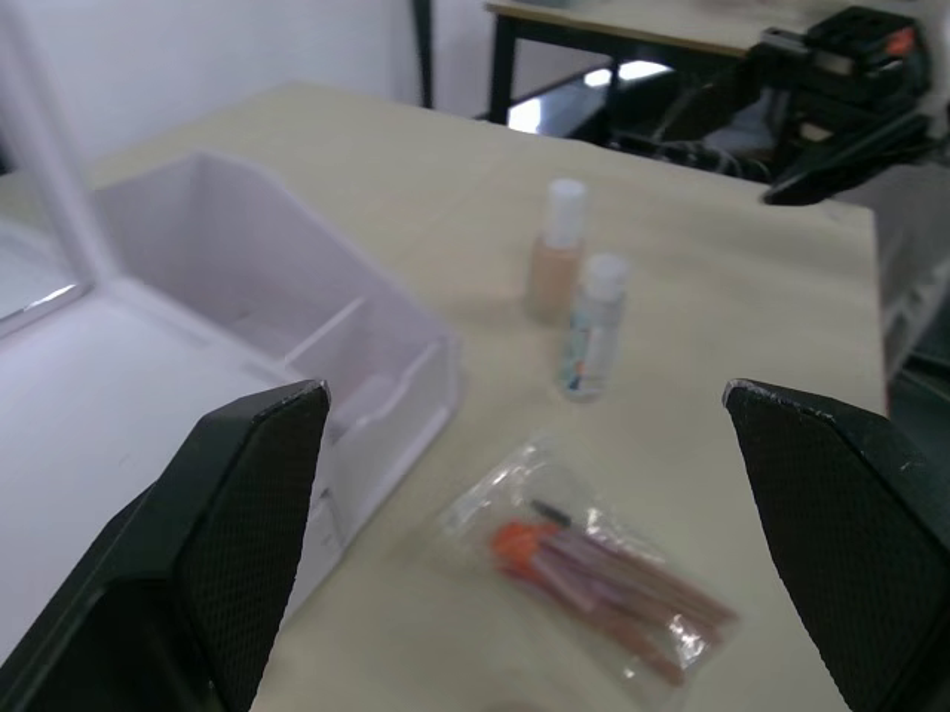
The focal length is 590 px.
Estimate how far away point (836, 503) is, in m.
0.071
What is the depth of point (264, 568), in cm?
7.3
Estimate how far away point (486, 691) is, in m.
0.265
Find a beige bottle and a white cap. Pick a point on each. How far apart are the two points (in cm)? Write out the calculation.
Beige bottle: pixel (558, 248), depth ~ 42.0 cm
White cap: pixel (566, 193), depth ~ 40.3 cm
Gap across the image ~ 3.5 cm
Depth gap = 42.0 - 40.3 = 1.7 cm
Total distance = sqrt(gap across the image**2 + depth gap**2) = sqrt(3.5**2 + 1.7**2) = 3.9 cm
